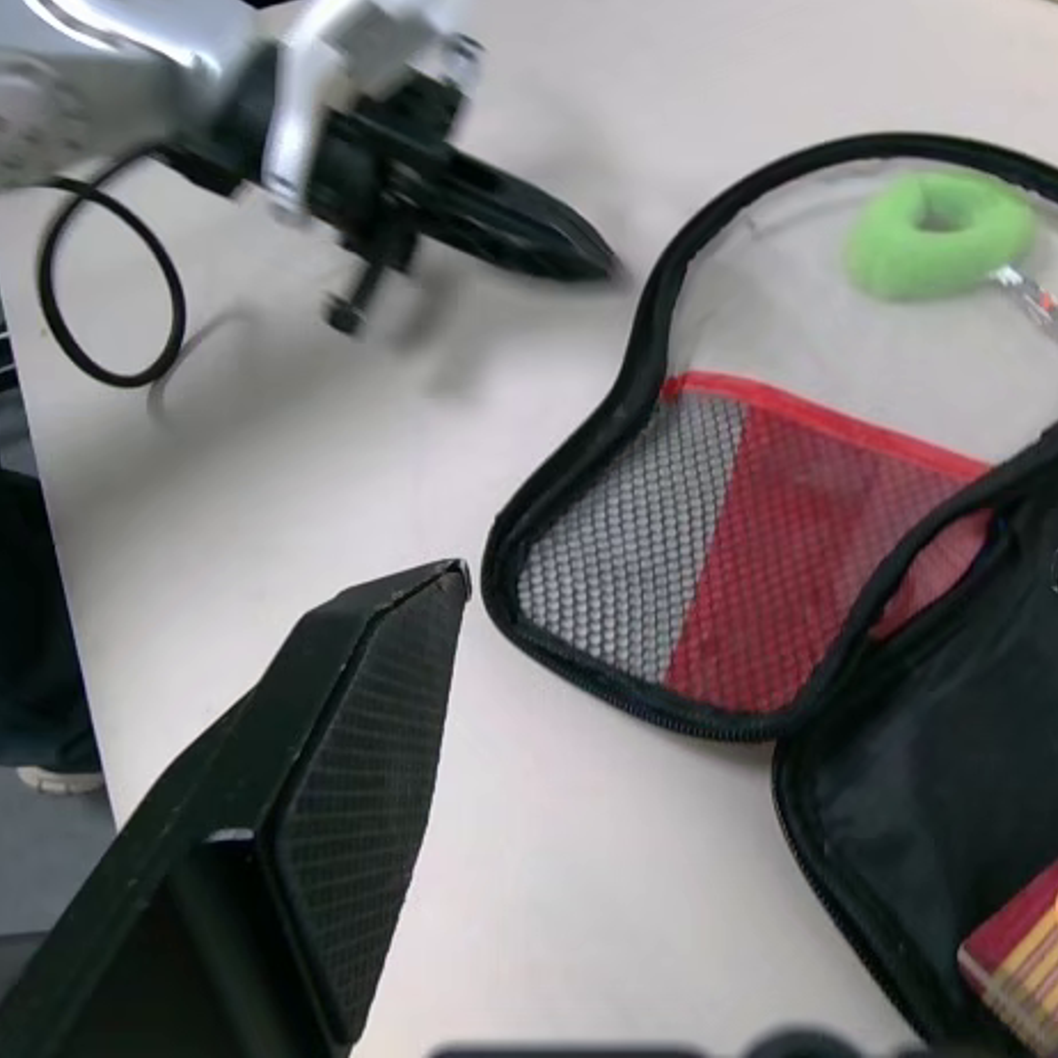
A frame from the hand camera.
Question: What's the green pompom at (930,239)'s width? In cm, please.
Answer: My estimate is 6.7 centimetres.

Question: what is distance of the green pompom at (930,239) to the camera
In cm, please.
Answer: It's about 33.4 centimetres away.

